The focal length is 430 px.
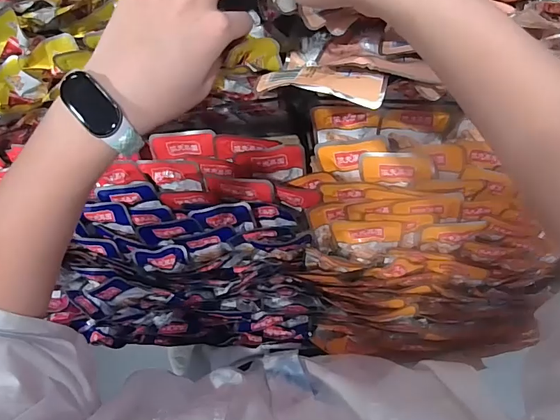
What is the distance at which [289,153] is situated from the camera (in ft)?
1.426

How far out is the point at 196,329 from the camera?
18.46 inches

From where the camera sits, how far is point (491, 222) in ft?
1.299

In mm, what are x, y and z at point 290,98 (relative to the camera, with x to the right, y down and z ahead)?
(10, -107, 404)

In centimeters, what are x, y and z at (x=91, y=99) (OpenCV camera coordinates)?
(-10.5, -6.2, 21.8)

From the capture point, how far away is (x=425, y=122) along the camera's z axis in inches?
15.81

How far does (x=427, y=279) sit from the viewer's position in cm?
43.1

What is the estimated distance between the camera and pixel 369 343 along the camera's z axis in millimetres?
438

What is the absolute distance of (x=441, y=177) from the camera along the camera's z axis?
0.409m

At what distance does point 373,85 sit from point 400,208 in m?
0.166

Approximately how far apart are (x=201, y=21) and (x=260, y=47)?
8.1 cm

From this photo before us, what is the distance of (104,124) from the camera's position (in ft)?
0.726

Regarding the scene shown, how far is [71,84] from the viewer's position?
21.4cm

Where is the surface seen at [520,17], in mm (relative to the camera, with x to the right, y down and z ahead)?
(180, -145, 261)
